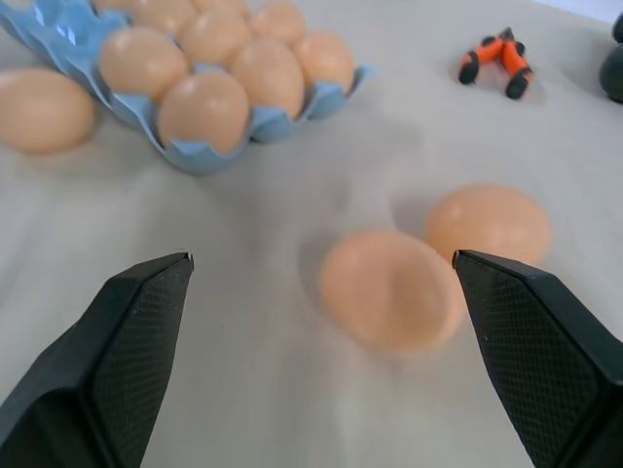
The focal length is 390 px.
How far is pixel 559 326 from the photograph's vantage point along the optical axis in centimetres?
6.4

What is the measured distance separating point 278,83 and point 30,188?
133 millimetres

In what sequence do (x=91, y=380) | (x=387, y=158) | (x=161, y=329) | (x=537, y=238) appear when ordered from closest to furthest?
(x=91, y=380) < (x=161, y=329) < (x=537, y=238) < (x=387, y=158)

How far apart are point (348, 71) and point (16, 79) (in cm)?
17.3

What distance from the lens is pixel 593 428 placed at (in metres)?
0.057

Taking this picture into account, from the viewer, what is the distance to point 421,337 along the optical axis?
13.7 centimetres

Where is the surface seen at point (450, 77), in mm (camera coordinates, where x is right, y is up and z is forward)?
(122, 132, 323)

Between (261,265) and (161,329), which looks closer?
(161,329)

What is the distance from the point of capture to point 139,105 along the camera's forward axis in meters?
0.184

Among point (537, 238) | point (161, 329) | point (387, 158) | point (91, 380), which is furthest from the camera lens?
point (387, 158)

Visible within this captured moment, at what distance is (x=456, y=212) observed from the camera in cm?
16.7

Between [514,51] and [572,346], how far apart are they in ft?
1.159

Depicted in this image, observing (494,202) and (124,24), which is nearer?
(494,202)

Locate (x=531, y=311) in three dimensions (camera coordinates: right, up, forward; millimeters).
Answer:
(42, -14, 70)

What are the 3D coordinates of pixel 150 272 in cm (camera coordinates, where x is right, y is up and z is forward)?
(-3.2, -0.8, 7.9)

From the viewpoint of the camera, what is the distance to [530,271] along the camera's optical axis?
79mm

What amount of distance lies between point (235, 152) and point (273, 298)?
76 mm

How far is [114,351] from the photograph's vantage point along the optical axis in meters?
0.061

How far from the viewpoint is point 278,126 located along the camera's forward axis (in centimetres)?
20.5

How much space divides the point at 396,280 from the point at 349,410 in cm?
4.9

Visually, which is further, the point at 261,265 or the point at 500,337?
the point at 261,265

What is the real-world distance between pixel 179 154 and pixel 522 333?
0.152m

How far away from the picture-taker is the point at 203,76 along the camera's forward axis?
0.179m
